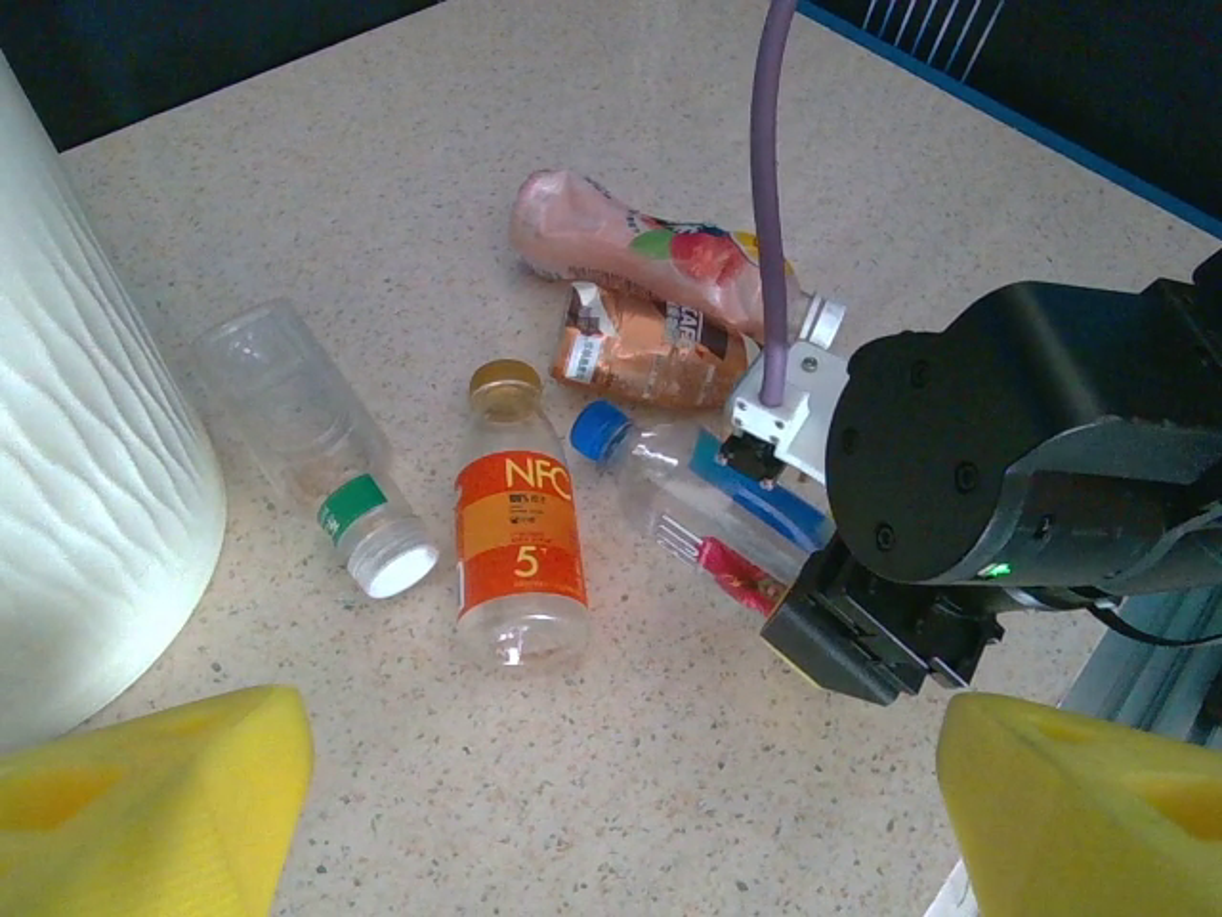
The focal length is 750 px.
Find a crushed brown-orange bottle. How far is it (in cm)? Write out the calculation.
Location: (640, 348)
Endpoints: (639, 402), (666, 304)
Size in pixels = sqrt((666 - 639)^2 + (402 - 304)^2) = 102 px
Physical size: about 5.5 cm
Depth = focal length * physical size / size in pixels = 750 * 5.5 / 102 = 40.4 cm
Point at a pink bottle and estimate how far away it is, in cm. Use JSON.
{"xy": [623, 234], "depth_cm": 43.3}
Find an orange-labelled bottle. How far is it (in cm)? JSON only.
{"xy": [520, 543], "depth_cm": 32.0}
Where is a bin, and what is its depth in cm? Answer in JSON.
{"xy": [77, 478], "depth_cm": 25.3}
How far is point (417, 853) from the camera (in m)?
0.309
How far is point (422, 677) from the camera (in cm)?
34.8
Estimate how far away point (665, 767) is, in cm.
33.5
